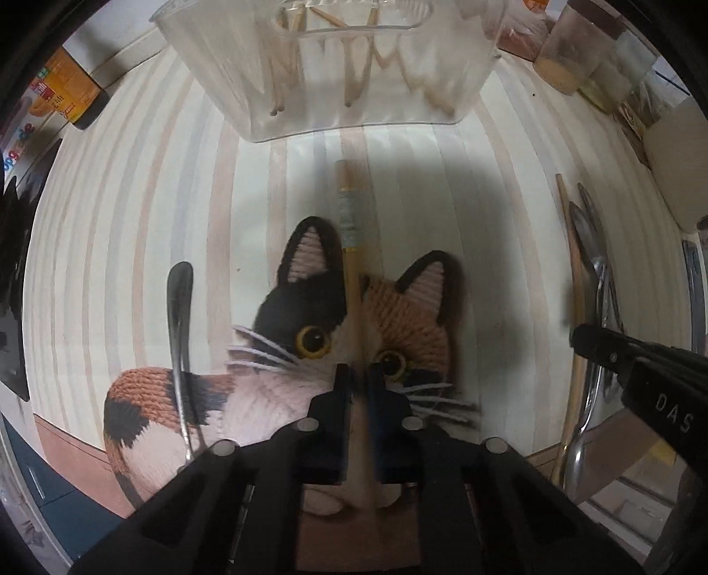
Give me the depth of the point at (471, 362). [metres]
Roughly 0.125 m.
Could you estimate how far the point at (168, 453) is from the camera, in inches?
Roughly 4.8 in.
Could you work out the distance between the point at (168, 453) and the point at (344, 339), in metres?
Roughly 0.139 m.
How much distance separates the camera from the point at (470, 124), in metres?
Roughly 0.138 m.
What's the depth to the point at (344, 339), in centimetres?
Roughly 12.7 cm.
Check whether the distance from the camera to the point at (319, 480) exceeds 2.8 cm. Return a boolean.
True
